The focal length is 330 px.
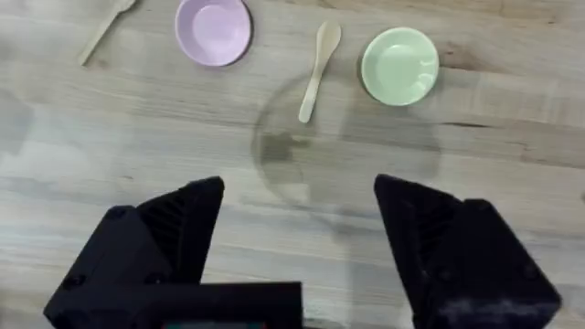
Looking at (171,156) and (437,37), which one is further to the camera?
(171,156)

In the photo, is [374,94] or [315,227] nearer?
[374,94]

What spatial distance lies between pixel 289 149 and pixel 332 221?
99 millimetres

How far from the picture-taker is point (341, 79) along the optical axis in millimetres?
361

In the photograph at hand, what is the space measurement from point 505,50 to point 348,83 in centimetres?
16.6

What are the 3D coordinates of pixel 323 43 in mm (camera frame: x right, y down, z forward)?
(28, -123, 353)

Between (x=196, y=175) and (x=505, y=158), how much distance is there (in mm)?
349

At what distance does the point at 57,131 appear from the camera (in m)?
0.384

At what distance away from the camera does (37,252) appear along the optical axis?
0.416m

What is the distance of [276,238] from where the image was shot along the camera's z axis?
0.399 metres

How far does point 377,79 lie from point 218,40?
174 mm

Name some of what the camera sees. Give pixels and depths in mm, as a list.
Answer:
- pink plate [214,30]: 351 mm
- yellow-green plate [398,64]: 350 mm
- plain wooden utensil [317,68]: 358 mm

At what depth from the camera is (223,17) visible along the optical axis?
0.348 m

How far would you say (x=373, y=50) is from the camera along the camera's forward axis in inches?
13.58

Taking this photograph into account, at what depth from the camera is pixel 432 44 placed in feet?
1.115

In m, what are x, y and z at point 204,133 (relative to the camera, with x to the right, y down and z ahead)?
(-0.104, -0.029, 0.378)

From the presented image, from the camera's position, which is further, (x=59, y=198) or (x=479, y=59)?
(x=59, y=198)

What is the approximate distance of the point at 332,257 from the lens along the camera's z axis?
402 millimetres
